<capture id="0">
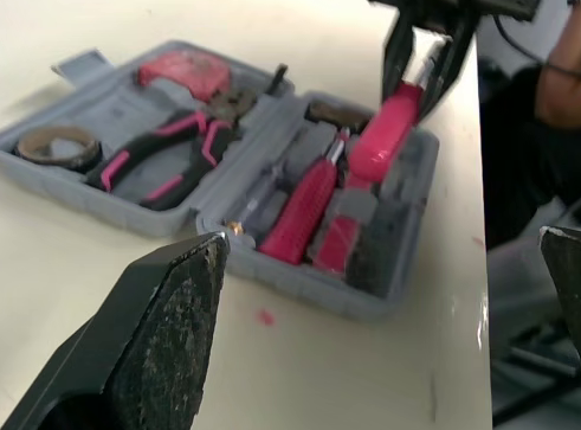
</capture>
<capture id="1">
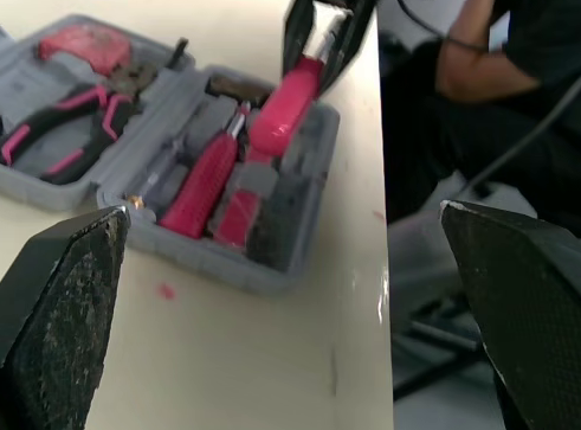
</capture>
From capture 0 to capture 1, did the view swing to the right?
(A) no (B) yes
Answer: B
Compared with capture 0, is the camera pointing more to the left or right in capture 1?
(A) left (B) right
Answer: B
